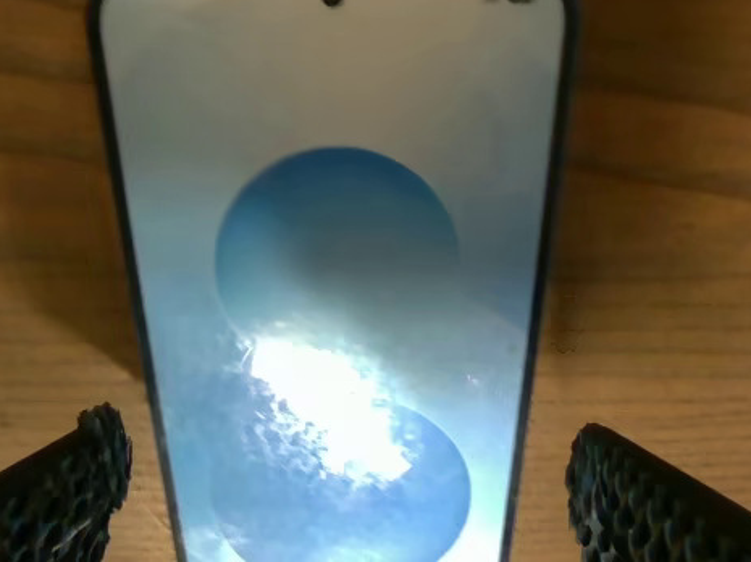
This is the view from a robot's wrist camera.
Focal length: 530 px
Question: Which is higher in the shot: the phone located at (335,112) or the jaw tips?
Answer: the phone located at (335,112)

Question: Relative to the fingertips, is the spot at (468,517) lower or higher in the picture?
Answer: lower

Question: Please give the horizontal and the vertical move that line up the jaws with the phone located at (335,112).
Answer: left by 0.1 centimeters / up by 5.8 centimeters

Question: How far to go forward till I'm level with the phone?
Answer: 1.7 centimeters

